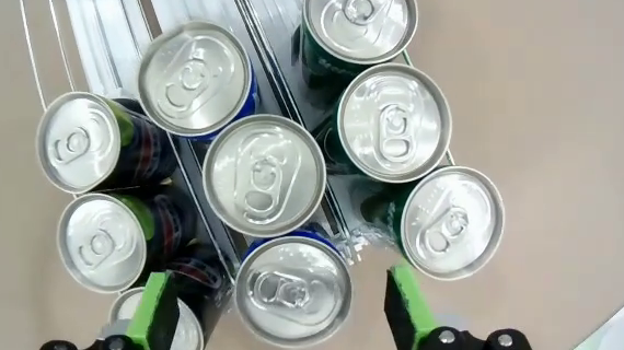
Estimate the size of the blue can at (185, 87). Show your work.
Real size: about 5.1 cm
Opposite edges: (147, 112), (245, 50)
Size in pixels = sqrt((245 - 147)^2 + (112 - 50)^2) = 116 px
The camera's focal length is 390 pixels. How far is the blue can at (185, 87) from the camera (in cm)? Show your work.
Distance = focal length * real size / size in pixels = 390 * 5.1 / 116 = 17.1 cm
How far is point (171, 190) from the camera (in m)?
0.270
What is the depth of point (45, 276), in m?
0.308
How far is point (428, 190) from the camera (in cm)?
16.4
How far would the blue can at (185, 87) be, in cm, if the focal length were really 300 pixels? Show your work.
Distance = focal length * real size / size in pixels = 300 * 5.1 / 116 = 13.2 cm
